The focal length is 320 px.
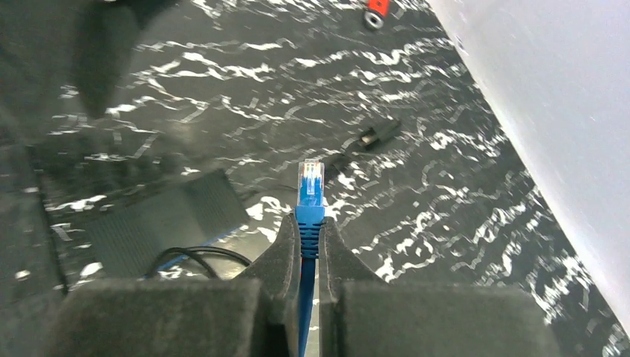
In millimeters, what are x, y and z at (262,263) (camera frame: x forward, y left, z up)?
(90, 15, -23)

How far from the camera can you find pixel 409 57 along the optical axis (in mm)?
585

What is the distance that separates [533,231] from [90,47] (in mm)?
650

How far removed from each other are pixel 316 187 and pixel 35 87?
15.1 cm

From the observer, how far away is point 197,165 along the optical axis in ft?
1.21

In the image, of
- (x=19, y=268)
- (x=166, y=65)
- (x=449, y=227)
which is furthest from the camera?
(x=449, y=227)

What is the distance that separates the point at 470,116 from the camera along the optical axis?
0.59 meters

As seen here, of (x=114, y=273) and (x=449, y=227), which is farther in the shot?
(x=449, y=227)

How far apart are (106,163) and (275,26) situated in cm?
31.0

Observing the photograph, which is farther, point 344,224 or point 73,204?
point 344,224

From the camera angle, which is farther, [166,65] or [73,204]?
[166,65]

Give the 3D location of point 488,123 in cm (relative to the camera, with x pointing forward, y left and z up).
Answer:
(60.5, -32.7, 11.1)

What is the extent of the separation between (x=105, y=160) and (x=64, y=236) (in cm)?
8.3

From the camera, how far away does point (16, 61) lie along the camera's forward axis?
15.4 cm

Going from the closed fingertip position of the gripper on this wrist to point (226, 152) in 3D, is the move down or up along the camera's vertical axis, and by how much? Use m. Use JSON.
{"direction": "up", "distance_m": 0.052}

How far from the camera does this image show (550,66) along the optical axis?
1.775 feet

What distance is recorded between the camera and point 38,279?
282 millimetres

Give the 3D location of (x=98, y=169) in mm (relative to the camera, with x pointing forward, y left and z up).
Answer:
(328, 223, 12)

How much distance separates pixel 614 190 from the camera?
51.4 cm

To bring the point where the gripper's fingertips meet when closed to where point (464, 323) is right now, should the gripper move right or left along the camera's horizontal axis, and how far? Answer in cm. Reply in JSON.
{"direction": "right", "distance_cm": 2.3}

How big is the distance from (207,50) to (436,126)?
0.38 m

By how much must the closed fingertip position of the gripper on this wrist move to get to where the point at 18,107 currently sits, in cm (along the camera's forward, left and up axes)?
(1.2, 14.3, 5.5)

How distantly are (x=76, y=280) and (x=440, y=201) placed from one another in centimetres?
45.8

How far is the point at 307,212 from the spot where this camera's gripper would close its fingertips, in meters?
0.01

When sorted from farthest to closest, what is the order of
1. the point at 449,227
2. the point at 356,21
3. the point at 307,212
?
1. the point at 356,21
2. the point at 449,227
3. the point at 307,212

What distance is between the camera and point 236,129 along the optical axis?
402 millimetres

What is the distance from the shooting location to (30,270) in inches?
11.09
